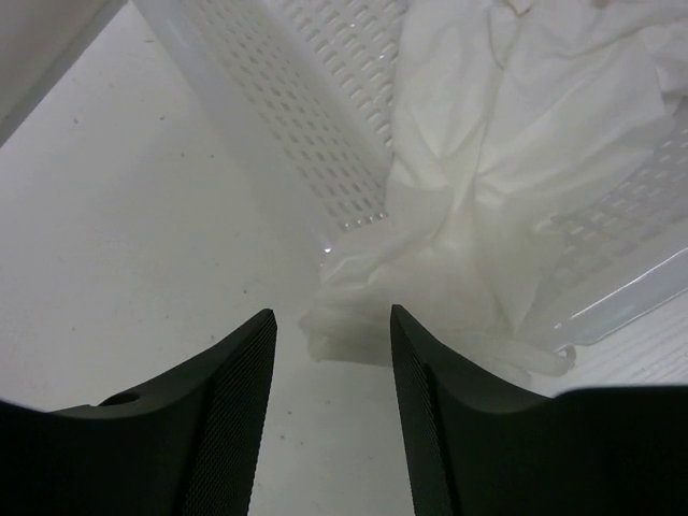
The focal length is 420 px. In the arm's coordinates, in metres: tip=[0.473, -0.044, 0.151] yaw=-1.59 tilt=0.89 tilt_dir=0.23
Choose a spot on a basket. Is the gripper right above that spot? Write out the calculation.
Basket: at (289, 108)
Where the gripper would land: (395, 287)
Offset right in the image: about -0.042 m
Offset up in the image: about 0.097 m
Image right, in the arm's axes = (cos(yaw), sin(yaw)) = (cos(-1.59), sin(-1.59)) = (-0.019, -1.000)
Image up, in the arm's axes = (-sin(yaw), cos(yaw)) = (1.000, -0.019)
Move = offset right * image right + offset up * image up = -0.042 * (-0.019, -1.000) + 0.097 * (1.000, -0.019) = (0.098, 0.040) m
New position = tip + move = (0.473, -0.044) + (0.098, 0.040) = (0.571, -0.004) m
Distance to move = sqrt(0.098^2 + 0.040^2) = 0.106 m
Lined up (within 0.02 m)? 0.106 >= 0.02, so no
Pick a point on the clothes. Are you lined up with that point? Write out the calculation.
Clothes: at (505, 161)
Where the gripper would land: (395, 287)
Offset right in the image: about 0.065 m
Offset up in the image: about 0.071 m
Image right, in the arm's axes = (cos(yaw), sin(yaw)) = (cos(-1.59), sin(-1.59)) = (-0.019, -1.000)
Image up, in the arm's axes = (-sin(yaw), cos(yaw)) = (1.000, -0.019)
Move = offset right * image right + offset up * image up = 0.065 * (-0.019, -1.000) + 0.071 * (1.000, -0.019) = (0.070, -0.066) m
New position = tip + move = (0.473, -0.044) + (0.070, -0.066) = (0.543, -0.110) m
Distance to move = sqrt(0.070^2 + (-0.066)^2) = 0.096 m
Lined up (within 0.02 m)? 0.096 >= 0.02, so no
